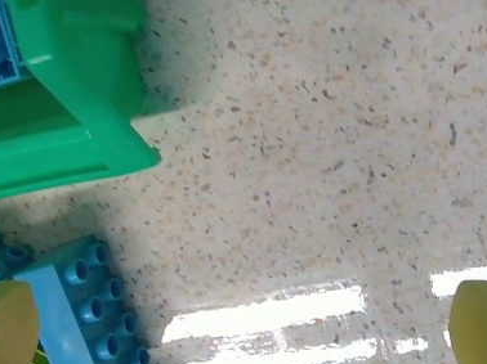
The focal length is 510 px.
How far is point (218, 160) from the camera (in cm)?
20.1
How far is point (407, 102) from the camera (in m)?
0.183
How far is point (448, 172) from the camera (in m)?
0.183
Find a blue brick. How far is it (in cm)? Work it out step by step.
Position in the image: (97, 356)
Opposite edges: (44, 347), (130, 312)
Size in the image = sqrt((130 - 44)^2 + (347 - 312)^2) = 93 px
Physical size ≈ 3.5 cm
Depth = focal length * physical size / size in the image = 510 * 3.5 / 93 = 19.2 cm
